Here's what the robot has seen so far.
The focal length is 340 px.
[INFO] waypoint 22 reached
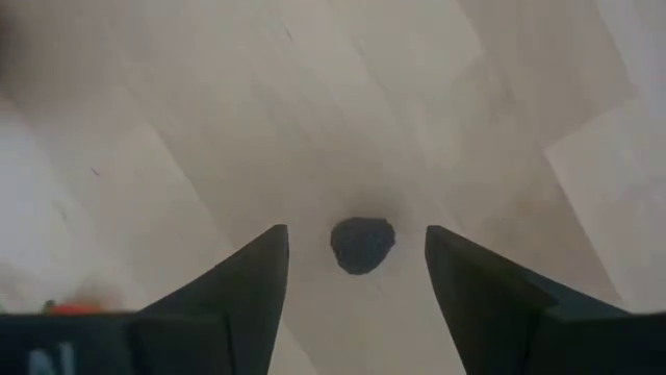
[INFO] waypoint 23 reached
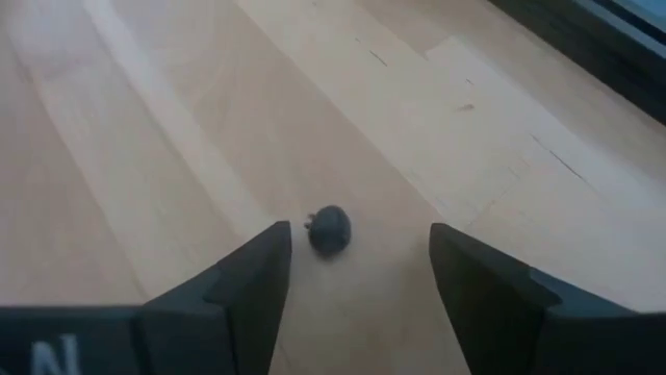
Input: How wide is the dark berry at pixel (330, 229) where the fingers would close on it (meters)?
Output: About 0.014 m.
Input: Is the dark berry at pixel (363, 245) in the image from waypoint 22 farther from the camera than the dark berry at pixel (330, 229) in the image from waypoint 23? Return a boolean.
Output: True
